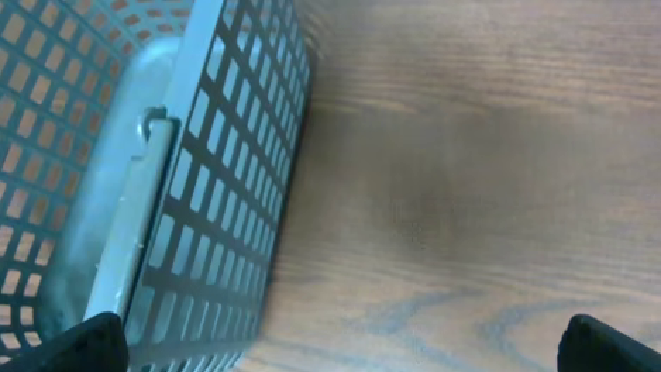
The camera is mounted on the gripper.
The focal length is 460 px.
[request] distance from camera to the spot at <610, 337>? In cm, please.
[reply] 7.8 cm
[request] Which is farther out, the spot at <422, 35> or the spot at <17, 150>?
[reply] the spot at <422, 35>
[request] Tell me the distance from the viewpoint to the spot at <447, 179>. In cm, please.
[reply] 44.3 cm
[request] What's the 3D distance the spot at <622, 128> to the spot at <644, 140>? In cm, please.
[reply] 2.1 cm
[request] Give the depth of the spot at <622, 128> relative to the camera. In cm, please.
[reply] 42.4 cm
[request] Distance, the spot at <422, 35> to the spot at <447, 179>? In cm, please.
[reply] 17.1 cm
